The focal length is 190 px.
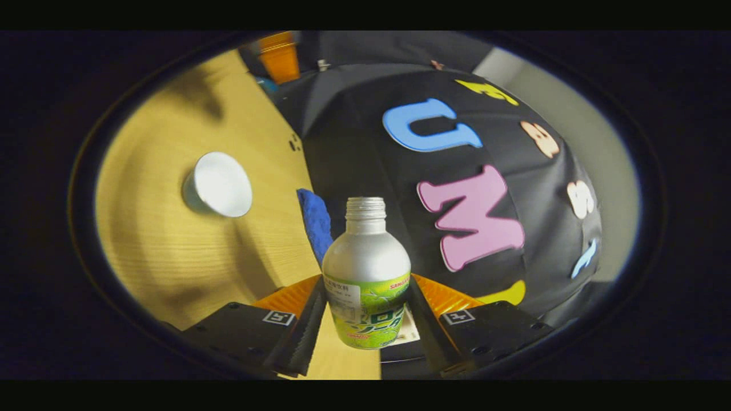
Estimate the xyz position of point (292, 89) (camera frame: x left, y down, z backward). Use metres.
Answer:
(0.244, -0.450, -0.440)

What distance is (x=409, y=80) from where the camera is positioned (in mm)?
450

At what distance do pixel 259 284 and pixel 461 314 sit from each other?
239 mm

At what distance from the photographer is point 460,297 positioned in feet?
0.295

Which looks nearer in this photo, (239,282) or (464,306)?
(464,306)

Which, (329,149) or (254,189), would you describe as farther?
(329,149)

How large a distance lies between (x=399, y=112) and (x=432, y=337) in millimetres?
588

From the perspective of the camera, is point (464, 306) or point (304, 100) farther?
point (304, 100)

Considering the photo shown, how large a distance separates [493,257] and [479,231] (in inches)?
4.92

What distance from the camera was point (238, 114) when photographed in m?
0.226

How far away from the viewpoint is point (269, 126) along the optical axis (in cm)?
35.6

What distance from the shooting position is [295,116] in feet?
1.665

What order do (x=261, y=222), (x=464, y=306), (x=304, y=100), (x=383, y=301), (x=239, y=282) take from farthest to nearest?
(x=304, y=100) → (x=261, y=222) → (x=239, y=282) → (x=383, y=301) → (x=464, y=306)

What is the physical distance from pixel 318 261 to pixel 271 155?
0.306 m

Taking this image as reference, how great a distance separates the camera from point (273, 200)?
0.316m

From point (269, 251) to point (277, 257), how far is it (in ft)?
0.071

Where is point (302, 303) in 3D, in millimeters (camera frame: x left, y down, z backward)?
(38, 62, -89)

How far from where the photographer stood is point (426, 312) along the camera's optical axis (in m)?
0.082

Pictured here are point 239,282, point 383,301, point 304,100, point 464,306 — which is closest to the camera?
point 464,306

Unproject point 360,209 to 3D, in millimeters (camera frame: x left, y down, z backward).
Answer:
(4, -1, -113)

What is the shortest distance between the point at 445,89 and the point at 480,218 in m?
0.504

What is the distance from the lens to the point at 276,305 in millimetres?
83

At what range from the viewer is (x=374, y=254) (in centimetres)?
10.4
